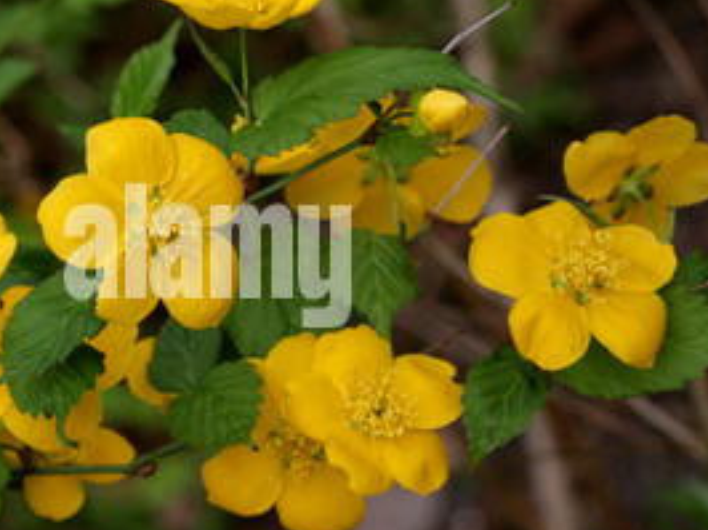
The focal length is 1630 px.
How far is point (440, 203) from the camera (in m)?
0.341
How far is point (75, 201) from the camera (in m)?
0.306
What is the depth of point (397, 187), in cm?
34.3
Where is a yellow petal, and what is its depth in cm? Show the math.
Pixel: (131, 153)
Edge pixels: (89, 145), (174, 161)
Apparent size = √((174 − 89)² + (161 − 145)²) = 86 px
Physical size ≈ 1.6 cm
Distance from the camera = focal length × physical size ÷ apparent size = 1630 × 1.6 ÷ 86 = 30.3 cm
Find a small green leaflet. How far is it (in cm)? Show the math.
Pixel: (344, 91)
Edge pixels: (232, 137), (456, 62)
Apparent size = √((456 − 232)² + (137 − 62)²) = 236 px
Physical size ≈ 4.5 cm
Distance from the camera = focal length × physical size ÷ apparent size = 1630 × 4.5 ÷ 236 = 31.1 cm
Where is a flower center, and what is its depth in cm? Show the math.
Pixel: (379, 406)
Edge pixels: (350, 384), (411, 427)
Apparent size = √((411 − 350)² + (427 − 384)²) = 75 px
Physical size ≈ 1.5 cm
Distance from the camera = focal length × physical size ÷ apparent size = 1630 × 1.5 ÷ 75 = 32.6 cm
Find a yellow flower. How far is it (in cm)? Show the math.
Pixel: (576, 283)
Edge pixels: (472, 243), (664, 320)
Apparent size = √((664 − 472)² + (320 − 243)²) = 207 px
Physical size ≈ 4.1 cm
Distance from the camera = focal length × physical size ÷ apparent size = 1630 × 4.1 ÷ 207 = 32.3 cm
